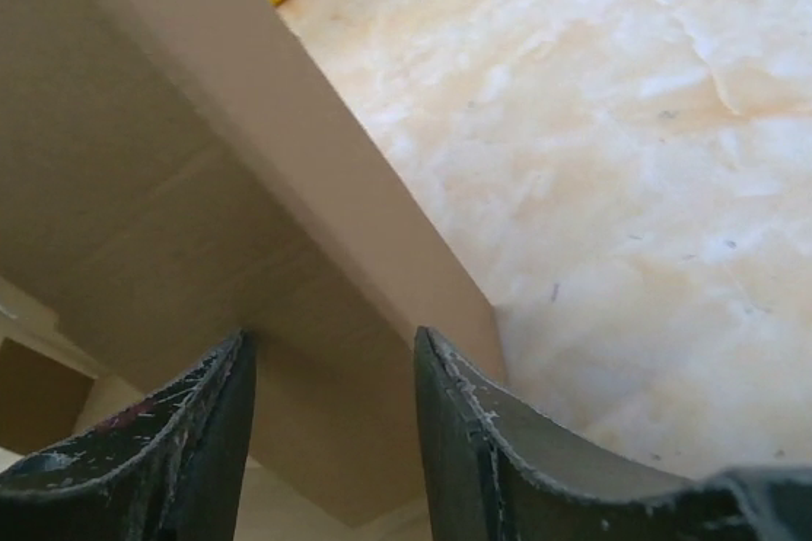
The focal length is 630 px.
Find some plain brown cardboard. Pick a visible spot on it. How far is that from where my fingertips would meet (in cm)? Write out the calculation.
Where the fingertips would meet: at (334, 342), depth ≈ 14.9 cm
Plain brown cardboard: at (91, 113), depth ≈ 11.6 cm
Forward = object depth − fingertip depth = 11.6 − 14.9 = -3.3 cm
Right of the fingertips ≈ -4.4 cm
Down from the fingertips ≈ -4.7 cm
Total distance = √(forward² + right² + down²) = √((-3.3)² + (-4.4)² + (-4.7)²) = 7.2 cm
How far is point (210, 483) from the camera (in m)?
0.099
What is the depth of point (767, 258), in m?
0.184
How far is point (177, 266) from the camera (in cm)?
14.0
